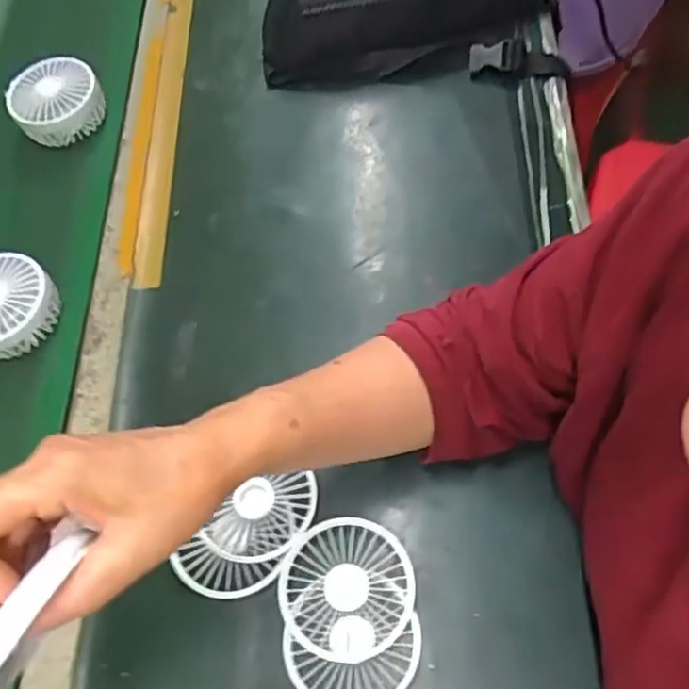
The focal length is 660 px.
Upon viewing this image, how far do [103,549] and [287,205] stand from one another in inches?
15.43

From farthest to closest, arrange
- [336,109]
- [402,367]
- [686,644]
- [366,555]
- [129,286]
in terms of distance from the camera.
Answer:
1. [336,109]
2. [129,286]
3. [366,555]
4. [402,367]
5. [686,644]

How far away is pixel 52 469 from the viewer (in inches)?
10.73

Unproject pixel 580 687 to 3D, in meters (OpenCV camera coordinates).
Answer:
(0.147, 0.214, 0.406)

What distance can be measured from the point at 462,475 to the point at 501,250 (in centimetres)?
21.1

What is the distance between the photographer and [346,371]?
383 millimetres

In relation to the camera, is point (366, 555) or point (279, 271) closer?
point (366, 555)

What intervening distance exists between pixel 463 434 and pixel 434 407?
2.8cm

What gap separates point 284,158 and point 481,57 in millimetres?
213

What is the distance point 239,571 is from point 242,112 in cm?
43.0

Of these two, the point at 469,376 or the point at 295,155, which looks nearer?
the point at 469,376

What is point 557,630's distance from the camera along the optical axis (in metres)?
0.420

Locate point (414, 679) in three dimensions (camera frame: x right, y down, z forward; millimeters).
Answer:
(45, 216, 421)

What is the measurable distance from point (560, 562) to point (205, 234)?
39.9cm

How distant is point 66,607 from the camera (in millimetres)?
277

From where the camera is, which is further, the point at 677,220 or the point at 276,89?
the point at 276,89

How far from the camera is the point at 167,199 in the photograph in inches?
23.64

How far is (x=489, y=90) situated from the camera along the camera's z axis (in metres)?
0.630

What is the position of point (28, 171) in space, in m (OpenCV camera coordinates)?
(-0.300, -0.165, 0.632)

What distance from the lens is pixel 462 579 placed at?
44.6cm

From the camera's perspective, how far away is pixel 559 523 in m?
0.450

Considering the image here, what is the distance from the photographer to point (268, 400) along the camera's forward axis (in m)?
0.342

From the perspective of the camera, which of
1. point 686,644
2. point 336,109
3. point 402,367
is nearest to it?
point 686,644
